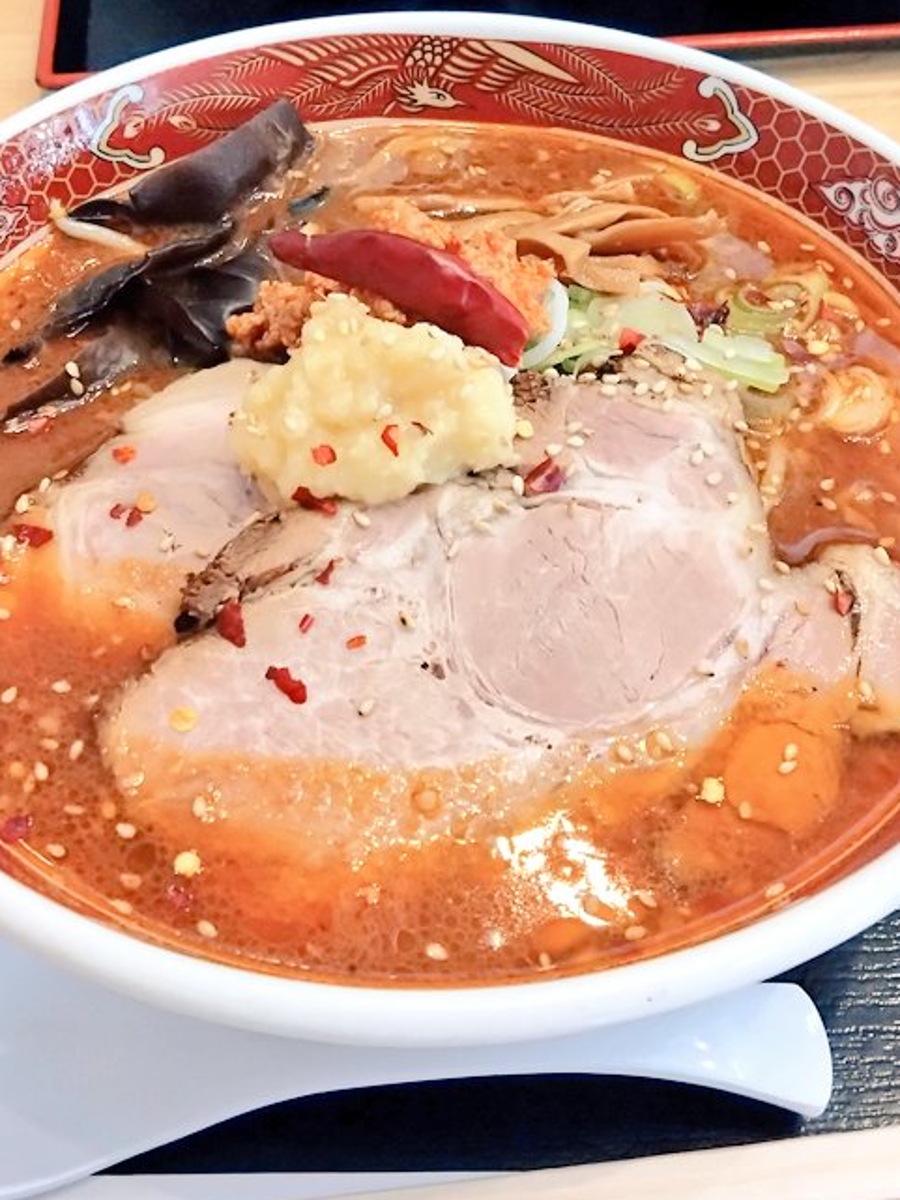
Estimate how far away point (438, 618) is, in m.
0.340
